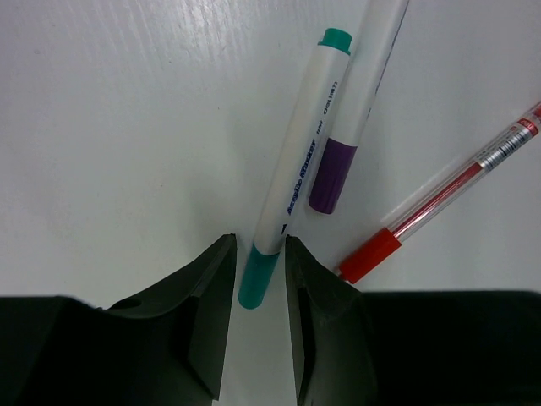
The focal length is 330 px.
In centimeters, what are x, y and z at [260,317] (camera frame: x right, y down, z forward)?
(-0.7, 5.8, 16.9)

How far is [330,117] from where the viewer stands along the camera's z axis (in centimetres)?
13.2

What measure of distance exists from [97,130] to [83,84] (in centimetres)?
1.8

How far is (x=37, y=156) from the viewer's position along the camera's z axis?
13.6 centimetres

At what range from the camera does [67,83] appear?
0.127 metres

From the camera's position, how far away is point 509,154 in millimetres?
140

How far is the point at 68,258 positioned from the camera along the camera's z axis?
154 mm

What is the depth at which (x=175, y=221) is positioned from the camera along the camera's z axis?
0.149 meters

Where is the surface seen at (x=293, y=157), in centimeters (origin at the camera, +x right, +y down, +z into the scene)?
(0.8, -1.8, 13.2)

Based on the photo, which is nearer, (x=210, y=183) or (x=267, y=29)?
(x=267, y=29)

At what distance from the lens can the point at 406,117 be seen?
13.6 cm

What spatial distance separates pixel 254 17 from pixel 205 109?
0.038 m

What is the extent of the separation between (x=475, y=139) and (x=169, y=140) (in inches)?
5.11

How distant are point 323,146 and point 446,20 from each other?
0.215 feet

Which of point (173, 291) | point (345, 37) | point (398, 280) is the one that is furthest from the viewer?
point (398, 280)

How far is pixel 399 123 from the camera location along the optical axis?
0.450 feet

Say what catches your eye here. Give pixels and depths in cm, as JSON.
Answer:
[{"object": "purple-capped marker", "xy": [359, 101], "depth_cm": 13.0}, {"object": "teal marker", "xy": [300, 161], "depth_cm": 13.2}, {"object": "red pen", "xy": [448, 198], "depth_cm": 14.8}]

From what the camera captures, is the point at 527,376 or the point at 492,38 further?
the point at 492,38
